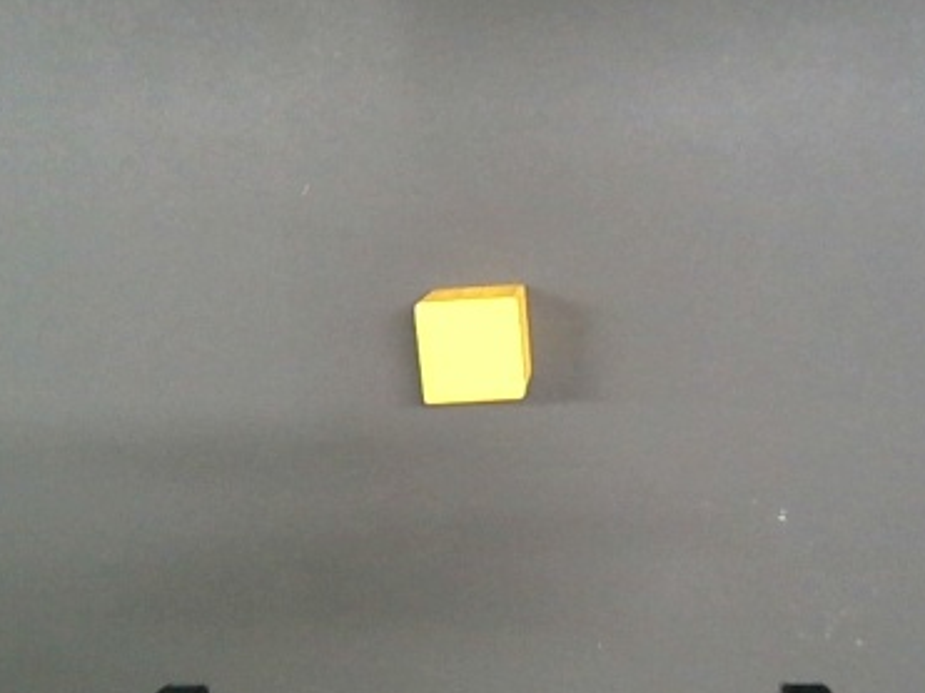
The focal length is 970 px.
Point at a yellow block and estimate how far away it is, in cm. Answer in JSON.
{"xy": [474, 355], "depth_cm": 46.6}
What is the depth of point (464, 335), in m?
0.464
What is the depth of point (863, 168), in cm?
48.8
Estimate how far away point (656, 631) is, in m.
0.543
